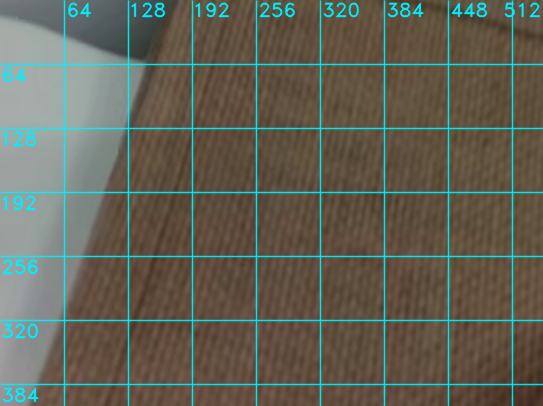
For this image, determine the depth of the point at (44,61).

44.2 cm

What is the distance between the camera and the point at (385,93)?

41.0 cm

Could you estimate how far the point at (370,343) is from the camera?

36.5 cm

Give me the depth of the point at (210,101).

40.4 cm

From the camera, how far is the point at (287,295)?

37.1 cm

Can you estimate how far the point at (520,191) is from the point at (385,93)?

7.1 cm

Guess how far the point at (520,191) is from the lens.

39.5 cm

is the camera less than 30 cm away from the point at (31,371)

No

